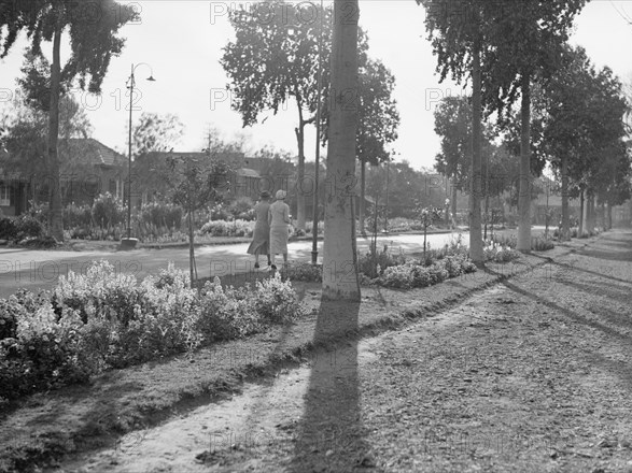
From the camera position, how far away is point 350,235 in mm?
10985

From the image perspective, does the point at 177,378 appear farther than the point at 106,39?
No

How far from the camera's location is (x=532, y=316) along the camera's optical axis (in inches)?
443

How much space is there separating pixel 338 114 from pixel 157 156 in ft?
128

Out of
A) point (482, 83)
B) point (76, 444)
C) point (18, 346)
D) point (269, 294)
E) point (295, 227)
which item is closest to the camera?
point (76, 444)

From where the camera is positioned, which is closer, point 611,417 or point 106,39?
point 611,417

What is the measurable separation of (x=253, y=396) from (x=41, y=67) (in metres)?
23.6

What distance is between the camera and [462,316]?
1099cm

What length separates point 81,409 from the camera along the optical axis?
494 centimetres

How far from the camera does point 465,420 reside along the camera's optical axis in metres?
5.30

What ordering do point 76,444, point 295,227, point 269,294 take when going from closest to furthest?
point 76,444 < point 269,294 < point 295,227

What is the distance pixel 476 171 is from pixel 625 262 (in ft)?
35.8

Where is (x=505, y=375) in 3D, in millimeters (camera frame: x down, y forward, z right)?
(1389, 6919, 1888)

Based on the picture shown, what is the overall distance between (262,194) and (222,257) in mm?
5578

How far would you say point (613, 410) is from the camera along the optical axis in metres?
5.76

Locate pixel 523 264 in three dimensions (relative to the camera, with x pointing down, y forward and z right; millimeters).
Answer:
(885, 21552, 6448)

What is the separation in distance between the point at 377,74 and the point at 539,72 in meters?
14.7

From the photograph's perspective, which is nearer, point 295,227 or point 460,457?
point 460,457

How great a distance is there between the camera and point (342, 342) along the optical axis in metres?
8.27

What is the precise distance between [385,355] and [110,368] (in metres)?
3.09

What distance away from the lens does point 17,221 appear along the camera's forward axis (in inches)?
1007

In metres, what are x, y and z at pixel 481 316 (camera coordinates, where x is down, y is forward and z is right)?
(1.27, 11.02, 2.63)

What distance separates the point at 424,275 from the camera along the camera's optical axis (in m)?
14.3
